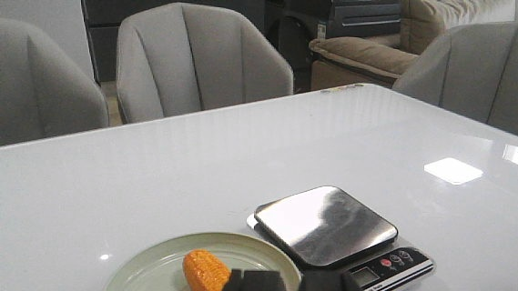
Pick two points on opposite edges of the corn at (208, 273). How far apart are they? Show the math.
Physical size ≈ 4.0 cm
Endpoints: (192, 290), (221, 261)
Size in pixels = √((221 − 192)² + (290 − 261)²) = 41 px
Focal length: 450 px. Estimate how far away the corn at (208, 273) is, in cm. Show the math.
Distance from the camera = focal length × physical size / size in pixels = 450 × 4.0 / 41 = 43.9 cm
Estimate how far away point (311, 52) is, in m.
2.053
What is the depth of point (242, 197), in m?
0.664
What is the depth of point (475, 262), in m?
0.553
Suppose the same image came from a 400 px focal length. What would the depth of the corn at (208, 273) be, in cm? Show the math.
Distance from the camera = focal length × physical size / size in pixels = 400 × 4.0 / 41 = 39.0 cm
